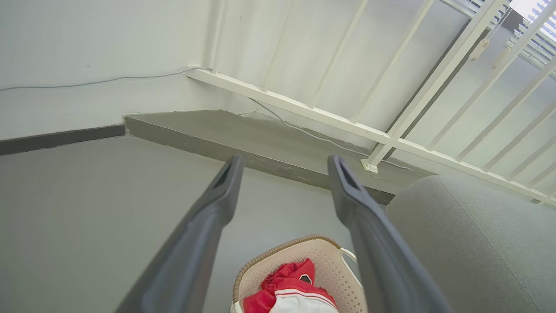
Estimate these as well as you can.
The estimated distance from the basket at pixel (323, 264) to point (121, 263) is 483 mm.
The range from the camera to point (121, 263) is 458 mm.
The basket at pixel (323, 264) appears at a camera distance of 547 mm.
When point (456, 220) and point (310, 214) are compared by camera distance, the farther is point (310, 214).
